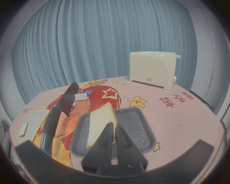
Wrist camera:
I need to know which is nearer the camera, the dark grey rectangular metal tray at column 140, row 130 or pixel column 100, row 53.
The dark grey rectangular metal tray at column 140, row 130.
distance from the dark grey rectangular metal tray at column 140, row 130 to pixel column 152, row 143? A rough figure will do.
Roughly 3 centimetres.
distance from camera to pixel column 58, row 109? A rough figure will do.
Roughly 11 centimetres.
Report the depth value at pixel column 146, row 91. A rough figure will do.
Roughly 24 centimetres.
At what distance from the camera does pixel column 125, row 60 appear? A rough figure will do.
Roughly 83 centimetres.
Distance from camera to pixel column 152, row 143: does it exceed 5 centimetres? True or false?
True.
